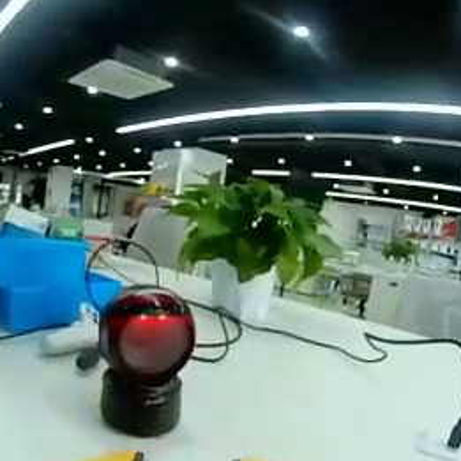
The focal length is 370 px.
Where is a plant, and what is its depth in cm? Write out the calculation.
Pixel: (251, 226)
Edge pixels: (176, 205), (328, 257)
Size in pixels = √((328 - 176)² + (257 - 205)²) = 161 px
Physical size ≈ 34.2 cm
Distance = focal length × physical size / size in pixels = 370 × 34.2 / 161 = 78.6 cm
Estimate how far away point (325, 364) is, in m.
0.583
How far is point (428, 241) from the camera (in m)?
4.371
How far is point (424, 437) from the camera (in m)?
0.347
